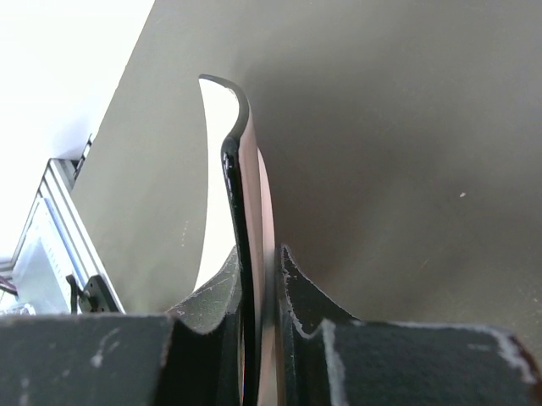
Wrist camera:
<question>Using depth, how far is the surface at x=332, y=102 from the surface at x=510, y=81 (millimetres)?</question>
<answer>roughly 105 mm</answer>
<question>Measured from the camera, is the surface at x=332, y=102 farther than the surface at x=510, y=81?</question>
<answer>yes</answer>
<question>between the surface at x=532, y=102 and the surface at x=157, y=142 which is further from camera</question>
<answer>the surface at x=157, y=142</answer>
